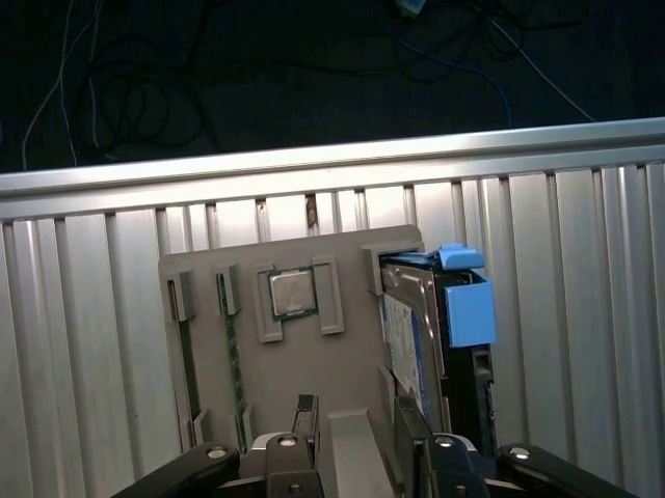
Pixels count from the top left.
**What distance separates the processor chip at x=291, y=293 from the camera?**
The depth is 31.5 cm.

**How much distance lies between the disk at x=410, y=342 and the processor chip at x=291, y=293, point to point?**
Just about 11.6 cm.

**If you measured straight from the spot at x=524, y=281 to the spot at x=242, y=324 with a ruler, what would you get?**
That's roughly 23.3 cm.

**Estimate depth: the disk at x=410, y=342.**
Estimated at 22.9 cm.

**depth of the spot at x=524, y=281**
I'd say 34.1 cm.

